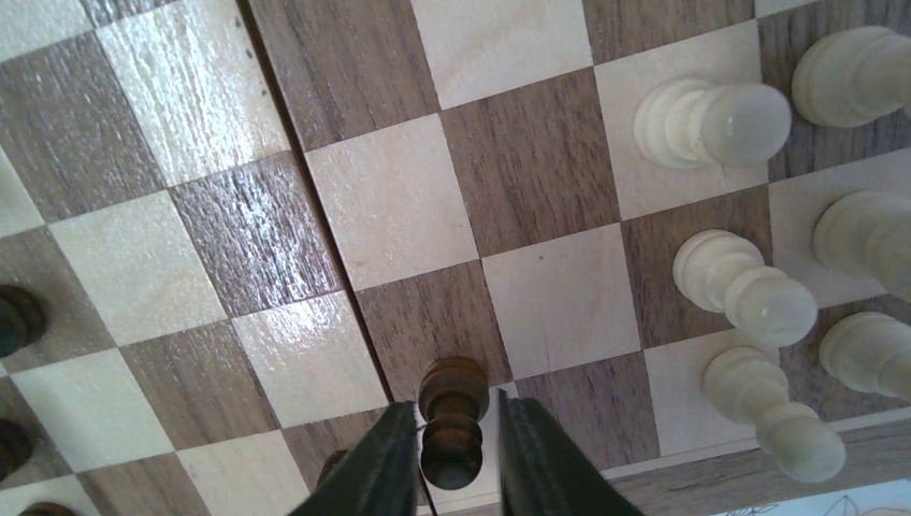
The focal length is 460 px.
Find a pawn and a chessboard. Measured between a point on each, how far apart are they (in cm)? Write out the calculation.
Pawn: at (725, 280), depth ≈ 8.5 cm
Chessboard: at (333, 190), depth ≈ 9.3 cm
Gap across the image ≈ 7.7 cm
Depth gap = 9.3 - 8.5 = 0.8 cm
Distance = √(gap across the image² + depth gap²) = √(7.7² + 0.8²) = 7.7 cm
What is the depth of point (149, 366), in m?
0.109
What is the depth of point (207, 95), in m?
0.088
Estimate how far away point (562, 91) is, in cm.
8.7
